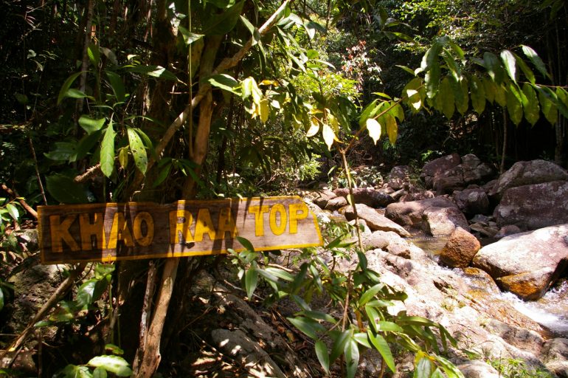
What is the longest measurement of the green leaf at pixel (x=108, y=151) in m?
0.16 meters.
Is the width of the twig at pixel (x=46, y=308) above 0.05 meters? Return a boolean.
False
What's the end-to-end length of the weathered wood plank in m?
0.95 meters.
